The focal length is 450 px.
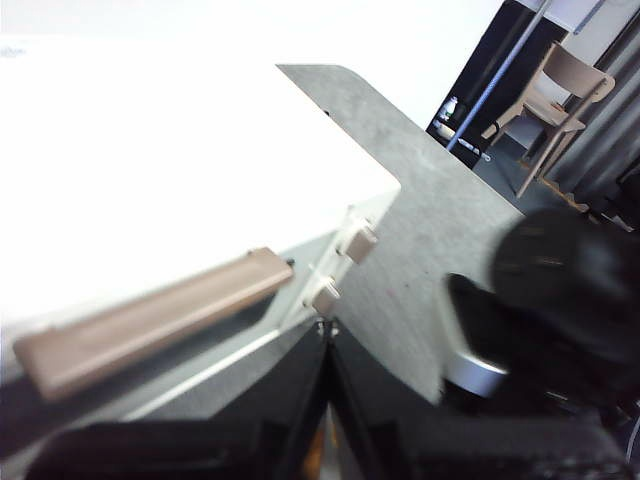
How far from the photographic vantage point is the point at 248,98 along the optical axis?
0.36 metres

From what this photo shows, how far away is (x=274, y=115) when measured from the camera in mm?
359

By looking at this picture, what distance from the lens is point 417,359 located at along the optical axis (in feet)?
1.73

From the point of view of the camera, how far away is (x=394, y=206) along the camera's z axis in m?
0.74

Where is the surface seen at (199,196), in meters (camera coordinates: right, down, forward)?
(-0.074, -0.026, 0.263)

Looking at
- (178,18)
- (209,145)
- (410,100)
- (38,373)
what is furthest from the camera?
(410,100)

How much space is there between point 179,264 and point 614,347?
0.653 feet

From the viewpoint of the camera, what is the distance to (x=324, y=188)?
1.037 feet

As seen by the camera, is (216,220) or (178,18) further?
(178,18)

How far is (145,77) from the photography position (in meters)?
0.33

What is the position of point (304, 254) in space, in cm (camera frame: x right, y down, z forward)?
(-1.7, 1.0, 33.5)

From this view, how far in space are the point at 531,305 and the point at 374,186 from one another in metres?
0.17

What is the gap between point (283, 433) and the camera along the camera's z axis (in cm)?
7.0

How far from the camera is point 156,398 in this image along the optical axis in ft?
1.14

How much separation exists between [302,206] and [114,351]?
0.14 m

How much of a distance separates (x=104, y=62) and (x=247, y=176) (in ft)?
0.46

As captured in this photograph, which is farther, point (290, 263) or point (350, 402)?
point (290, 263)
